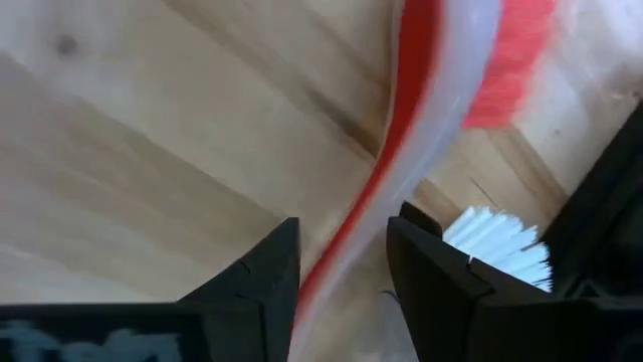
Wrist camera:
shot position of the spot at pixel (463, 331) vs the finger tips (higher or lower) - Lower.
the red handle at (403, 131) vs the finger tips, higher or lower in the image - Higher.
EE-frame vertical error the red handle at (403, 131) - 0.03 m up.
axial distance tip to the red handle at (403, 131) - 0.02 m.
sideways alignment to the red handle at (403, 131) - 0.02 m right.
